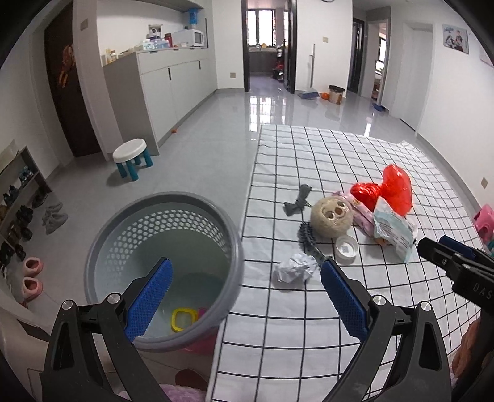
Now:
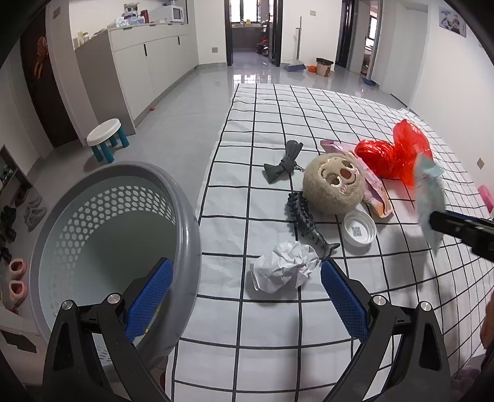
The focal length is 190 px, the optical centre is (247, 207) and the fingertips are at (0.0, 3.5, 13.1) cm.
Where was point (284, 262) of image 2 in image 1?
[297, 264]
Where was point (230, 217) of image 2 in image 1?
[262, 238]
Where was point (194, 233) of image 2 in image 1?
[240, 247]
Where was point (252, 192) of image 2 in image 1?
[276, 222]
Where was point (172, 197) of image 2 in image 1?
[225, 223]
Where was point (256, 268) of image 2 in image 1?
[279, 268]
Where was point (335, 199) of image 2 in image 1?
[330, 227]
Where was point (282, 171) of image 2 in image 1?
[296, 207]
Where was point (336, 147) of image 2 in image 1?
[336, 189]
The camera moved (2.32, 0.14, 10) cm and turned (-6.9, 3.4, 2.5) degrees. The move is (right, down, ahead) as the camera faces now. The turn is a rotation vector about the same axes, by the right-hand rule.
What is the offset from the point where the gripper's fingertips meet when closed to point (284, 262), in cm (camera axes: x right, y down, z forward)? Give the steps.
Match in image 1: (297, 264)
Lens distortion: too large to triangulate
Depth by eye ≈ 13.0 cm
Right of the camera ≈ 2.7 cm
Down from the camera ≈ 4.0 cm
From the fingertips = (right, down, depth) - fingertips = (2.7, 4.0, 13.0) - (0.0, 3.5, 13.1) = (2.7, 0.5, -0.1) cm
Is that point where the fingertips would close? maybe
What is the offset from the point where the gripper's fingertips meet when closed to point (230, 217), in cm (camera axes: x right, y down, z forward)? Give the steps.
Match in image 1: (262, 238)
Lens distortion: small
Corrected for the turn = (262, 238) rotated by (6.9, -3.4, -2.5) degrees = (251, 214)
Shift in x = 251 - 230 = 21 px
Pixels from centre = 251 - 247 = 4 px
Depth = (focal length · move right - pixels from centre · move ahead) / shift = (190 · 2.32 - 4 · 10) / 21 = (440.8 - 40) / 21 = 400.8 / 21 = 19.1 cm
Right of the camera = (x - centre x) · depth / focal length = (230 - 247) · 19.1 / 190 = -1.7 cm
Down from the camera = (y - centre y) · depth / focal length = (217 - 207) · 19.1 / 190 = 1.0 cm
From the fingertips = (right, down, depth) - fingertips = (-1.7, 1.0, 19.1) - (0.0, 3.5, 13.1) = (-1.7, -2.5, 6.0) cm
Is that point where the fingertips would close? no
